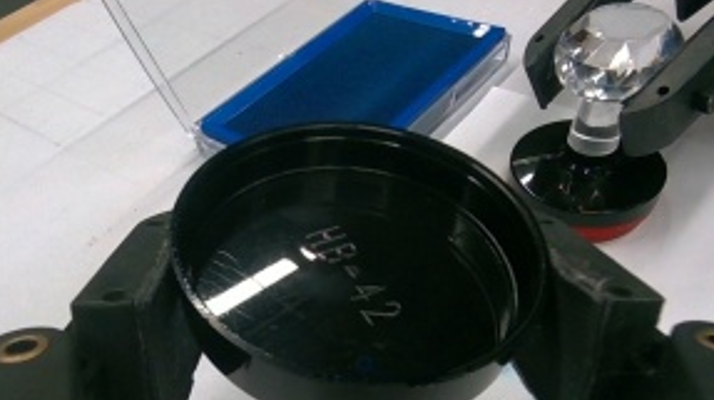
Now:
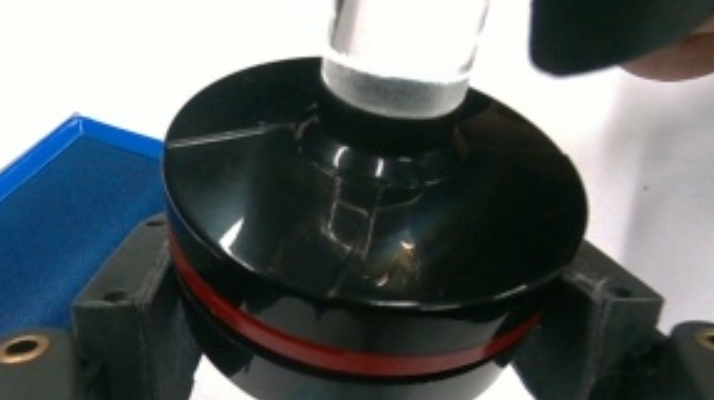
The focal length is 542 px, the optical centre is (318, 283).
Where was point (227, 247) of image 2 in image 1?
moved
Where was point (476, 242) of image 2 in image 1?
moved
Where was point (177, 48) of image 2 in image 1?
out of view
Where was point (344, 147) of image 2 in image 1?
moved
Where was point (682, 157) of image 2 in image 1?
out of view
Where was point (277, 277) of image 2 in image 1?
moved
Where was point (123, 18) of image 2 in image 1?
out of view
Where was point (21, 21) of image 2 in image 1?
out of view
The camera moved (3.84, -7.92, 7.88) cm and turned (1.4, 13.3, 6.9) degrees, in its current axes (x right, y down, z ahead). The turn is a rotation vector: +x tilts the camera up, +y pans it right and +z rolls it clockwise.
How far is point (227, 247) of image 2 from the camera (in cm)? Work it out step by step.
Same point in image 1: it moved, so can't triangulate
Estimated depth ≈ 5.7 cm
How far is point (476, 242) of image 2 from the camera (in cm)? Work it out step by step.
Same point in image 1: it moved, so can't triangulate
Estimated depth ≈ 6.0 cm
